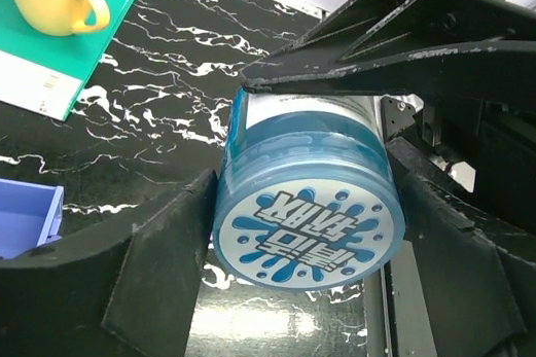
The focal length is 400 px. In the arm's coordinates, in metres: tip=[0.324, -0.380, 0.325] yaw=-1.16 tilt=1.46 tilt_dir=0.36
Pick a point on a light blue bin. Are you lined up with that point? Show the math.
Light blue bin: at (23, 211)
Going straight down, the gripper lands at: (311, 180)
Offset right in the picture ≈ -0.134 m
Offset up in the picture ≈ 0.063 m (measured parallel to the ground, though from here the point appears below the landing spot)
Picture right, in the arm's axes = (cos(yaw), sin(yaw)) = (cos(-1.16), sin(-1.16)) = (0.399, -0.917)
Picture up, in the arm's axes = (-sin(yaw), cos(yaw)) = (0.917, 0.399)
Move = offset right * picture right + offset up * picture up = -0.134 * (0.399, -0.917) + 0.063 * (0.917, 0.399) = (0.004, 0.148) m
New position = tip + move = (0.324, -0.380) + (0.004, 0.148) = (0.328, -0.232) m
Distance to move = sqrt(0.004^2 + 0.148^2) = 0.148 m
Lined up (within 0.02 m)? 0.148 >= 0.02, so no
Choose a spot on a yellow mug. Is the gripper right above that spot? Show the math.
Yellow mug: at (58, 3)
Going straight down, the gripper lands at: (311, 180)
Offset right in the picture ≈ -0.169 m
Offset up in the picture ≈ 0.250 m
Picture right, in the arm's axes = (cos(yaw), sin(yaw)) = (cos(-1.16), sin(-1.16)) = (0.399, -0.917)
Picture up, in the arm's axes = (-sin(yaw), cos(yaw)) = (0.917, 0.399)
Move = offset right * picture right + offset up * picture up = -0.169 * (0.399, -0.917) + 0.250 * (0.917, 0.399) = (0.162, 0.255) m
New position = tip + move = (0.324, -0.380) + (0.162, 0.255) = (0.486, -0.125) m
Distance to move = sqrt(0.162^2 + 0.255^2) = 0.302 m
Lined up (within 0.02 m)? 0.302 >= 0.02, so no
